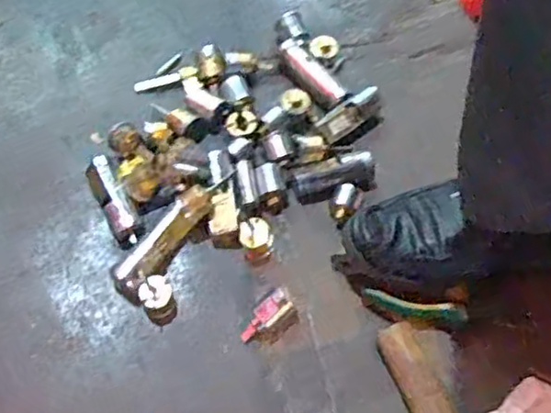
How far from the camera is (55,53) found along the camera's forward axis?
70.3 cm

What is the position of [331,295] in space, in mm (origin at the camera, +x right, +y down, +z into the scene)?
(51, 82, 607)

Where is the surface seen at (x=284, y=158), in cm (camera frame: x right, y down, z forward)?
(0.8, -4.6, 62.9)

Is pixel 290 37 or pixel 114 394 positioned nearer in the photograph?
pixel 114 394

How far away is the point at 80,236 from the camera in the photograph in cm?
61.5

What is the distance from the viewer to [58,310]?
0.59 m

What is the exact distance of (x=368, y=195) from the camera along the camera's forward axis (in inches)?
25.29

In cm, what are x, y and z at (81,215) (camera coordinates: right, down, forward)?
(-18.5, 0.8, 62.2)

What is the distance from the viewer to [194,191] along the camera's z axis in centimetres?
59.7

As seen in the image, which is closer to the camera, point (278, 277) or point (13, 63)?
point (278, 277)

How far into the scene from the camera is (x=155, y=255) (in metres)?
0.58

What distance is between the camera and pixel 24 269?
601 millimetres

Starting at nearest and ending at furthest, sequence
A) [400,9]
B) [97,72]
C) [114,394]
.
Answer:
[114,394], [97,72], [400,9]

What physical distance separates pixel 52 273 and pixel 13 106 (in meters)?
0.19

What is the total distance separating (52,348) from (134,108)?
25.1 centimetres

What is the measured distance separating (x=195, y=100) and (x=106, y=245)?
171 millimetres

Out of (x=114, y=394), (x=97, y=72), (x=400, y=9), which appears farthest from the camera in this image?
(x=400, y=9)

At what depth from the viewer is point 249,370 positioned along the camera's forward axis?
57.6cm

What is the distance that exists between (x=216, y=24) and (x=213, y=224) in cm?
25.1

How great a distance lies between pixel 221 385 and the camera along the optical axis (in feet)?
1.87

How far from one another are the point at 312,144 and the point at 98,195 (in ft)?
0.70

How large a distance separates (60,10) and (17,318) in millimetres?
350
